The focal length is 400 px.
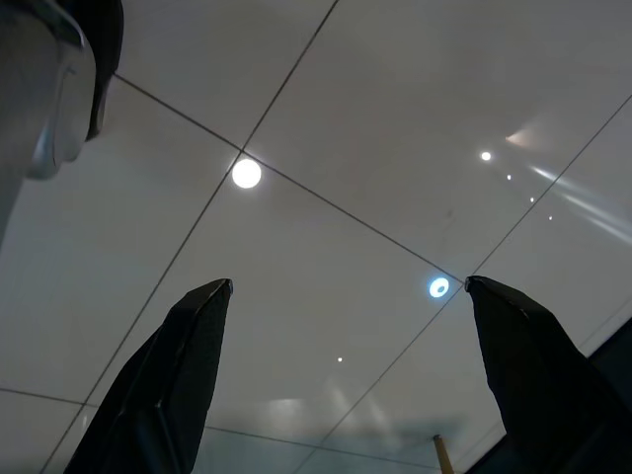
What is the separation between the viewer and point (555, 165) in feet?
2.853

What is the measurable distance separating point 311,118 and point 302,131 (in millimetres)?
27

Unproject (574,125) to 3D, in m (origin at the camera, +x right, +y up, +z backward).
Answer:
(0.553, 0.229, -0.851)

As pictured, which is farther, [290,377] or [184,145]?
[290,377]

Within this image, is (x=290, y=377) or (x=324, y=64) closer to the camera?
(x=324, y=64)

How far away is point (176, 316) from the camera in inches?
3.38

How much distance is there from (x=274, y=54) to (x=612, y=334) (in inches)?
45.68

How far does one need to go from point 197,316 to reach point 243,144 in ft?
1.948

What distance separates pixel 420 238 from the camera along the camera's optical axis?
85.8 centimetres

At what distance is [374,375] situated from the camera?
3.295 ft

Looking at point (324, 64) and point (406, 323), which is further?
point (406, 323)

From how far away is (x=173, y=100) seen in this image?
580 millimetres

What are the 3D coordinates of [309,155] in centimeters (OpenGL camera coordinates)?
(-1.3, 13.4, -69.6)

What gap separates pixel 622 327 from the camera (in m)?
1.160

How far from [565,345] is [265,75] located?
1.939 feet

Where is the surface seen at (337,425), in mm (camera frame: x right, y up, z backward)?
(53, -505, -1041)

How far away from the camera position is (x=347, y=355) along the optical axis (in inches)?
37.52

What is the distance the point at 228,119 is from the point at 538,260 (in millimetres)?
775

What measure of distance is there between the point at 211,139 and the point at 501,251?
2.257 ft

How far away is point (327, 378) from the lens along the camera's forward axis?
970mm

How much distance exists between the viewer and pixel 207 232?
0.713 metres
